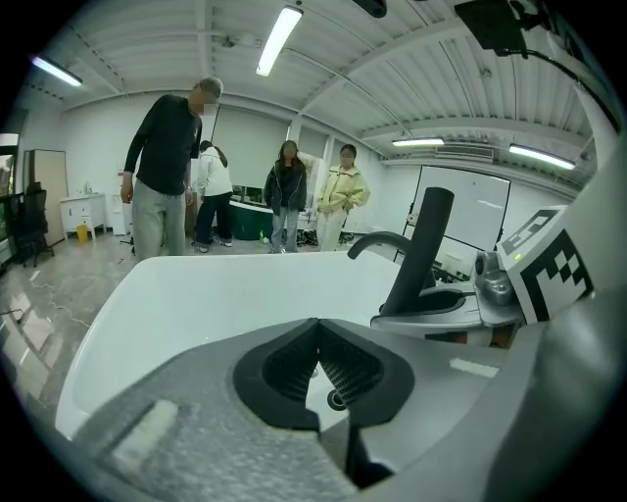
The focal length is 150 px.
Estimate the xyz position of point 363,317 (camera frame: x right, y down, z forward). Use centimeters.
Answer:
(36.0, 51.2, 100.8)

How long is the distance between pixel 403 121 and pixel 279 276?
3.487 metres

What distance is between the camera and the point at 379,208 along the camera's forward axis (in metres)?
4.422

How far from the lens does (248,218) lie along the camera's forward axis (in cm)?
219.9

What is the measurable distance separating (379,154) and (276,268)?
15.385 feet

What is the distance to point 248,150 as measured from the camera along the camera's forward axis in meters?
2.429

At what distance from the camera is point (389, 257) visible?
9.956 ft

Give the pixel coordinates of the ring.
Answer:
(336, 398)

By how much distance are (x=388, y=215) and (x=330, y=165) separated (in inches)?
89.93

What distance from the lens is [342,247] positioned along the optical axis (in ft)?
9.635

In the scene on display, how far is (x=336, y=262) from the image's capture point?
98.7cm

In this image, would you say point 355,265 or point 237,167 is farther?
point 237,167

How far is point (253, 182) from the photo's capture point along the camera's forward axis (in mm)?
2736

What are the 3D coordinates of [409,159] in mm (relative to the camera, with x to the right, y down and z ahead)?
(2460, -2310, 3119)

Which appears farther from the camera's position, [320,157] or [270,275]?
[320,157]

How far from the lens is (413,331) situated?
0.345ft

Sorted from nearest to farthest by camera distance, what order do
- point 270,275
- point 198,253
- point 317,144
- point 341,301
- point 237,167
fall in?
point 270,275 < point 341,301 < point 198,253 < point 237,167 < point 317,144

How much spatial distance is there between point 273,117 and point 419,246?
3.582m
